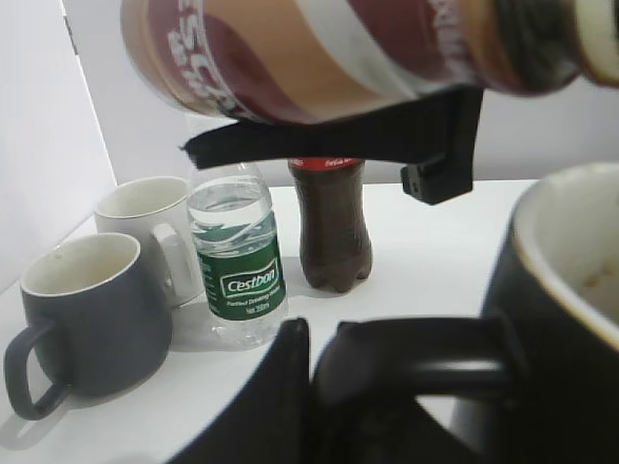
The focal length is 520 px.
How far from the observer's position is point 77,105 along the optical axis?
624mm

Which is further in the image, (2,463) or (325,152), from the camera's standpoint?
(2,463)

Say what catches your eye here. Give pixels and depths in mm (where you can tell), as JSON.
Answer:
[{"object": "Cestbon water bottle", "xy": [235, 264]}, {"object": "cola bottle", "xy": [329, 221], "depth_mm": 409}, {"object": "dark grey mug", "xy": [82, 321], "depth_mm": 328}, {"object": "white mug", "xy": [147, 226], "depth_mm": 409}, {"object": "handle", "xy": [416, 369]}]

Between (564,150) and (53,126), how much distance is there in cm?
57.8

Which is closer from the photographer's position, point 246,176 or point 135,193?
point 246,176

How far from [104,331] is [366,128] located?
9.79 inches

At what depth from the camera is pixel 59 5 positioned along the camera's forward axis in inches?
23.50

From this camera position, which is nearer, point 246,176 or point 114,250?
point 246,176

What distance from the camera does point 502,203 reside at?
549 mm

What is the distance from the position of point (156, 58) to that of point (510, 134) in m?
0.533

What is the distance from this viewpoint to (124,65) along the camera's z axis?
62.4cm

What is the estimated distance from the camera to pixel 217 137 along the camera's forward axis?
160 mm

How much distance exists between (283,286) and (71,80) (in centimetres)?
40.9

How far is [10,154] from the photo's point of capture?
517mm

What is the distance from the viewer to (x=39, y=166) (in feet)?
1.832

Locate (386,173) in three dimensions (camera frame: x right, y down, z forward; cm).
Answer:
(9.6, -7.3, 64.3)

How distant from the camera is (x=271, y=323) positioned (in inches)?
15.16

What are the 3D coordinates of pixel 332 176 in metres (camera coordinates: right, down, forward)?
(0.018, -0.042, 0.390)
